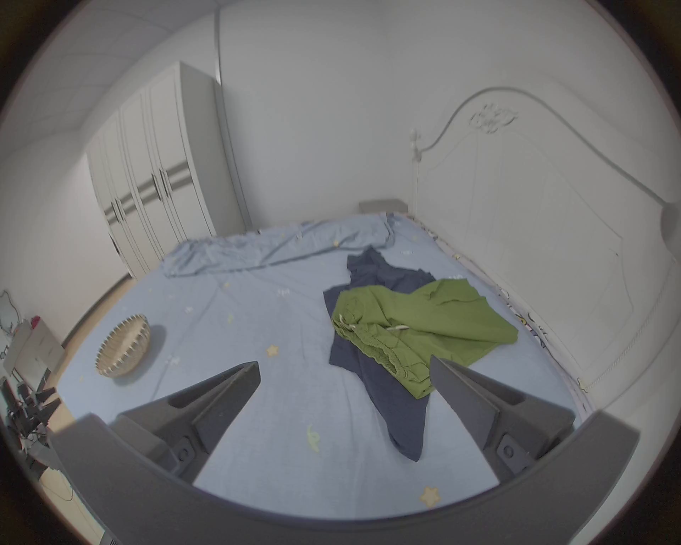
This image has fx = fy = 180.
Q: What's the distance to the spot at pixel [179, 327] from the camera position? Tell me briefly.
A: From the viewpoint of this photo, the spot at pixel [179, 327] is 51.3 cm away.
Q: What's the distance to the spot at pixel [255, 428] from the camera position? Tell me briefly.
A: From the viewpoint of this photo, the spot at pixel [255, 428] is 27.1 cm away.
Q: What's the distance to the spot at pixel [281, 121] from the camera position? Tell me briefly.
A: From the viewpoint of this photo, the spot at pixel [281, 121] is 127.3 cm away.
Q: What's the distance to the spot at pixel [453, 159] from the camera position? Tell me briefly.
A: From the viewpoint of this photo, the spot at pixel [453, 159] is 63.3 cm away.
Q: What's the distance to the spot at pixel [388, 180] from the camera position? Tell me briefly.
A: From the viewpoint of this photo, the spot at pixel [388, 180] is 161.9 cm away.
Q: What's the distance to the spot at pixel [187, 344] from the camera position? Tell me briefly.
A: From the viewpoint of this photo, the spot at pixel [187, 344] is 45.2 cm away.
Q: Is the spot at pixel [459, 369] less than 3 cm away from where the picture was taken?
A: No
